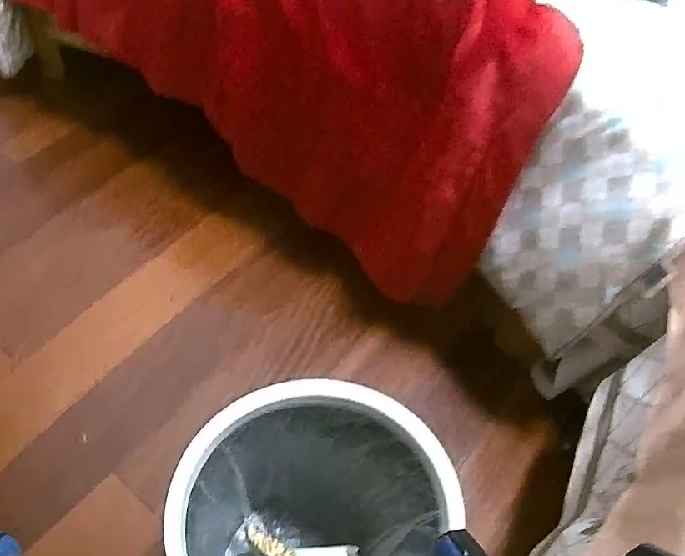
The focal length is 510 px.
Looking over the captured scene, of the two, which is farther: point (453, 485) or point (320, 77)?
point (320, 77)

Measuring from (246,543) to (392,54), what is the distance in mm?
642

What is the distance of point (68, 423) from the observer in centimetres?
65.2

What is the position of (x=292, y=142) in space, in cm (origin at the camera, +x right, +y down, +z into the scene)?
(-7.0, -21.2, 77.7)

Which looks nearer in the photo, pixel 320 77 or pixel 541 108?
pixel 541 108

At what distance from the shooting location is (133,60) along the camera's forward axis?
890mm

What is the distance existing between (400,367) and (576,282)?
12.85 inches

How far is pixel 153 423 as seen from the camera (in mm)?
677

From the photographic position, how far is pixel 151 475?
62.7 cm

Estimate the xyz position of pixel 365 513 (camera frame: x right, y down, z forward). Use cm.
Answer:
(3.4, 25.9, 53.1)

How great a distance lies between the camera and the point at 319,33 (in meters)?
0.648

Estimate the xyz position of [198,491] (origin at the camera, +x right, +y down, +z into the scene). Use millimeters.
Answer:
(-123, 185, 404)

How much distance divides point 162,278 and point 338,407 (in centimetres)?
50.5

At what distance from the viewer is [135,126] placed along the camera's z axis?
112.5 centimetres

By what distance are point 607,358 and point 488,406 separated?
0.216 m

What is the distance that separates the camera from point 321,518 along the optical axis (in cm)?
58.4

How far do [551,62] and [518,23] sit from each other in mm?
61

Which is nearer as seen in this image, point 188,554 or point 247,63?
point 188,554

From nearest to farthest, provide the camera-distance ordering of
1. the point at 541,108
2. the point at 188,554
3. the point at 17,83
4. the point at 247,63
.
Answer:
the point at 188,554, the point at 541,108, the point at 247,63, the point at 17,83

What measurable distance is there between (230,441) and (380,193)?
43.0 centimetres

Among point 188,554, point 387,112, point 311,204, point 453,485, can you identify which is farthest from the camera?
point 311,204

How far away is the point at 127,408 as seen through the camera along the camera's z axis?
26.94 inches

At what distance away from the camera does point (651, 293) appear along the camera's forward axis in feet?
1.824
